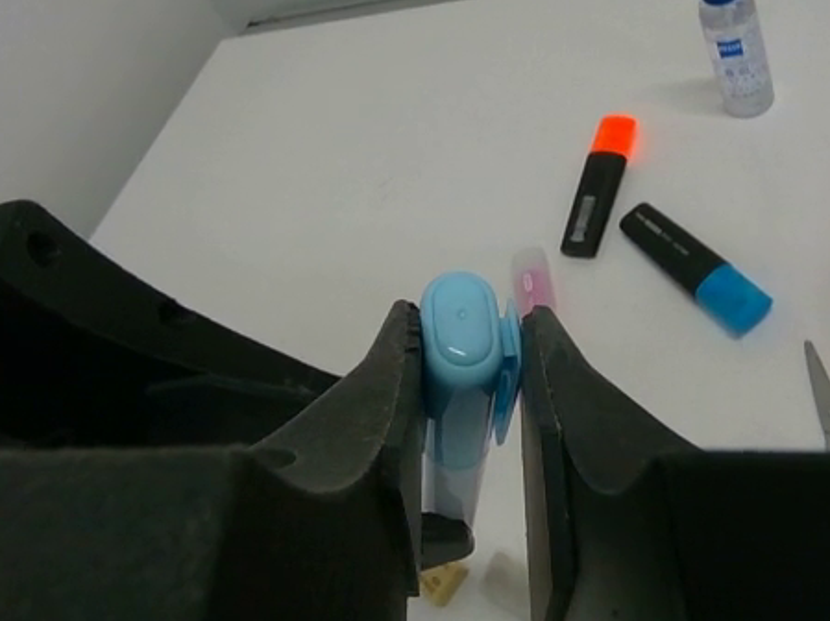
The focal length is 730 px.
check: width of the blue-capped black marker seen at column 725, row 294 < 6 cm? Yes or no?
yes
hey which is further back, the orange-capped black marker seen at column 614, row 141 or the small blue-capped bottle seen at column 729, row 21
Reply in plain English.
Of the orange-capped black marker seen at column 614, row 141 and the small blue-capped bottle seen at column 729, row 21, the one with the larger depth is the orange-capped black marker.
